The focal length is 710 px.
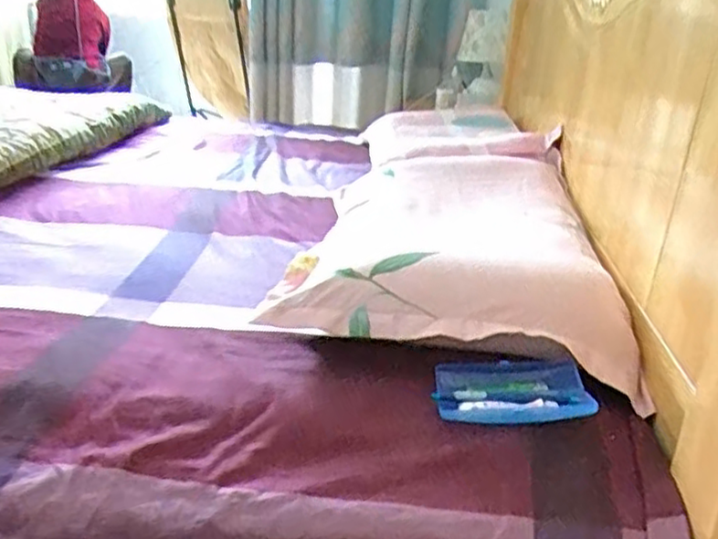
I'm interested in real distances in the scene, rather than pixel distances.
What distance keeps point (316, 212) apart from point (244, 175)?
23.9cm

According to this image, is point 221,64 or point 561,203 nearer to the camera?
point 561,203

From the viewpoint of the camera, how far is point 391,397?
71.7cm

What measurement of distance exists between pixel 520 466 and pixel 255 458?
9.55 inches

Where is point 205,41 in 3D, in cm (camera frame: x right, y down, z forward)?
(-52.3, -78.0, 242.0)

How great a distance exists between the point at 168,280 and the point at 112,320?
5.10 inches

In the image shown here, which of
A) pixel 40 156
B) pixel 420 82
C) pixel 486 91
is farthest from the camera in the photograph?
pixel 420 82

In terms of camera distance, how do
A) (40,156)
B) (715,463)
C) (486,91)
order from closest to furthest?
(715,463)
(40,156)
(486,91)

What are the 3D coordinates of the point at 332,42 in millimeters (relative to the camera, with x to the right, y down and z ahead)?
(-98, -828, 2582)

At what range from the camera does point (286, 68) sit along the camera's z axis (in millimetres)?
2575

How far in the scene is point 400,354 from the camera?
0.786m

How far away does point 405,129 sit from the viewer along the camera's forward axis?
1.663 meters

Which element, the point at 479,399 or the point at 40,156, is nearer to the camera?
the point at 479,399

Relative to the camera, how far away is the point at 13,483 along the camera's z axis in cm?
62.0

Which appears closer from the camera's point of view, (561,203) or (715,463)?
(715,463)

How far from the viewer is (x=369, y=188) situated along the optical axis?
4.291 ft

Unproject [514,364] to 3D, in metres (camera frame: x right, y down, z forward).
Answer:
(0.167, 0.103, 0.761)

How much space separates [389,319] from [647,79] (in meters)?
0.488

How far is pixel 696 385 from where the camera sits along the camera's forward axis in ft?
2.037

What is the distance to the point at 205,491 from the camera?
62.0 cm

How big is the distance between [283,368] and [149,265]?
1.199 ft

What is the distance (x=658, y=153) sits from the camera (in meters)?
0.862

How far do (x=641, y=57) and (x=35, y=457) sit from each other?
878mm
